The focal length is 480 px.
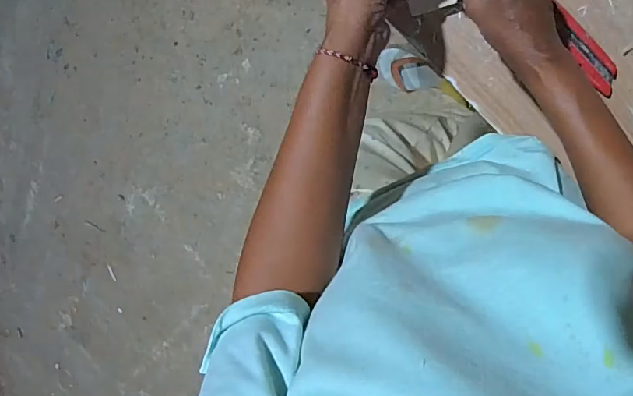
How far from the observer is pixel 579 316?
204 millimetres

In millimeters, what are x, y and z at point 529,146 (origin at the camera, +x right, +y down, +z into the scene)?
(194, -50, 410)

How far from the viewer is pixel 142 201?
166.6 cm

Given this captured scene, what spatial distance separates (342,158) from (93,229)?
183.4cm

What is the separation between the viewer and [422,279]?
0.258 metres

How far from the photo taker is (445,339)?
0.215 meters

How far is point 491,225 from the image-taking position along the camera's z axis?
282mm

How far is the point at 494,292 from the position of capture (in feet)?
0.784

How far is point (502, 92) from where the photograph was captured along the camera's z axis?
1.398 ft

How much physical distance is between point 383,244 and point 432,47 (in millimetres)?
234

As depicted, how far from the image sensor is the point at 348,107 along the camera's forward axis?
1.077ft

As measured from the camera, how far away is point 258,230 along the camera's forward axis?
323 mm

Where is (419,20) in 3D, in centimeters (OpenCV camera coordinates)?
(9.1, -16.9, 42.6)

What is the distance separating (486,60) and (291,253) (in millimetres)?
269

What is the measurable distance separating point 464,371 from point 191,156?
1.410 metres

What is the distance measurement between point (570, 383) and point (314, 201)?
196 mm

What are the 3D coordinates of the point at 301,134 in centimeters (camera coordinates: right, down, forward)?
(-1.1, -4.3, 32.5)
